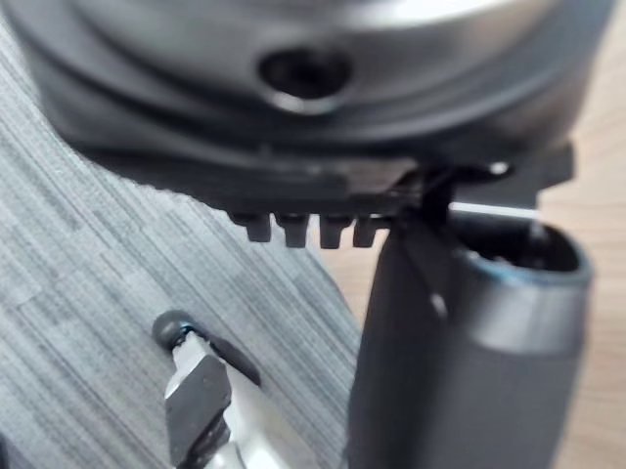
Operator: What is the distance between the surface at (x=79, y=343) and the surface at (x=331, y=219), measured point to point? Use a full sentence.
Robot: The vector from the surface at (x=79, y=343) to the surface at (x=331, y=219) has a length of 50 centimetres.
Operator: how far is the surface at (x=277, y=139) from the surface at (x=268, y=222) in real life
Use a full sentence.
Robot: The distance from the surface at (x=268, y=222) to the surface at (x=277, y=139) is 7 centimetres.
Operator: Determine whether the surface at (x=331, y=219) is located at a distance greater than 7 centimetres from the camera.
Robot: Yes.
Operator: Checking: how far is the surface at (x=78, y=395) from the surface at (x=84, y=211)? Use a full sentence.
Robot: The surface at (x=78, y=395) and the surface at (x=84, y=211) sit about 27 centimetres from each other.
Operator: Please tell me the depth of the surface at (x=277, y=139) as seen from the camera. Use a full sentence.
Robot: Seen from the camera, the surface at (x=277, y=139) lies at a depth of 5 centimetres.
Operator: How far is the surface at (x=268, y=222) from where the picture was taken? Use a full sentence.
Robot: Relative to the camera, the surface at (x=268, y=222) sits at a depth of 11 centimetres.
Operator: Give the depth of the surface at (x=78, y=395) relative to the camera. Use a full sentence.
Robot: The distance from the camera to the surface at (x=78, y=395) is 41 centimetres.
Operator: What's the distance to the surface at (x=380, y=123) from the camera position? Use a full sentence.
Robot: Looking through the camera, the surface at (x=380, y=123) is about 4 centimetres away.
